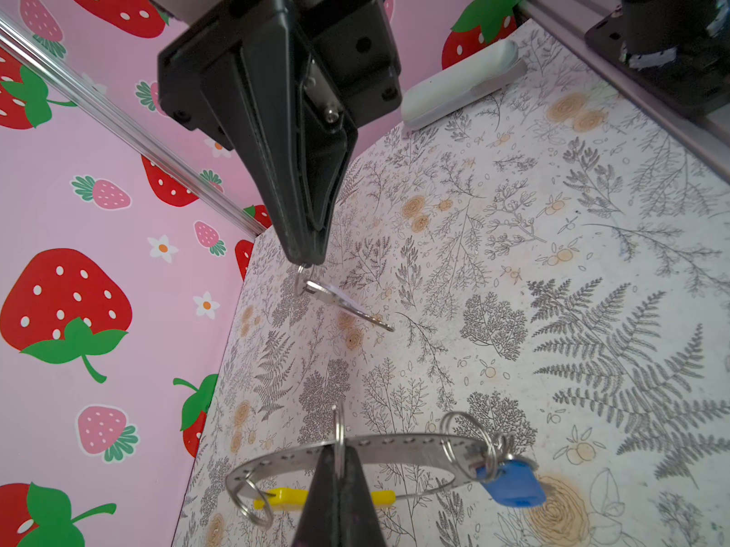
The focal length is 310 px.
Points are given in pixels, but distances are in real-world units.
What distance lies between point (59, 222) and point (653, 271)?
811 millimetres

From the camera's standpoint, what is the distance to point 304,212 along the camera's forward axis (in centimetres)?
12.1

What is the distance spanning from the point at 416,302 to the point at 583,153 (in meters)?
0.225

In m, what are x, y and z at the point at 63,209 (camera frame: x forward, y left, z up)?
(0.517, 0.550, 0.110)

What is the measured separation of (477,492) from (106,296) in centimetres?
63.8

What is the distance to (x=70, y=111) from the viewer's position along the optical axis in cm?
59.2

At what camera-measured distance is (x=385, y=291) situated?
41.8 cm

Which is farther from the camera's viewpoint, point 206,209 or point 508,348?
point 206,209

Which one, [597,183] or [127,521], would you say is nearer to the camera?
[597,183]

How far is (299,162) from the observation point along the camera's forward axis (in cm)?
12.0

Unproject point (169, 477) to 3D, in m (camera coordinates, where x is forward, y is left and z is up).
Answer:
(0.487, 0.339, -0.331)

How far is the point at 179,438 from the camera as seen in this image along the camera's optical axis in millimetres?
524

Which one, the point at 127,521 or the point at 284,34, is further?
the point at 127,521

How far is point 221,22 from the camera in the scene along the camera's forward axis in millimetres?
121

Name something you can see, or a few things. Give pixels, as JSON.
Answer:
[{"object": "keyring", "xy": [388, 445]}, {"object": "blue tag", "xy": [514, 483]}]

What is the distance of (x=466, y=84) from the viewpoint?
0.487 metres

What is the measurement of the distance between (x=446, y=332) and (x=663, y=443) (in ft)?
0.552

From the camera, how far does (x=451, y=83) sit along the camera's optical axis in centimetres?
50.2
